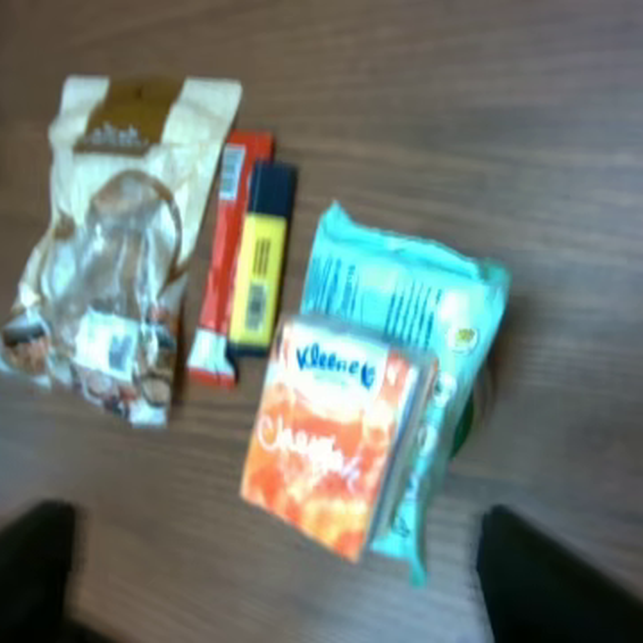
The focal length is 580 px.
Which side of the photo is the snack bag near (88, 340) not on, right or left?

Right

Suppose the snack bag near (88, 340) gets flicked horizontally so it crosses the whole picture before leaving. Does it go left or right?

Right

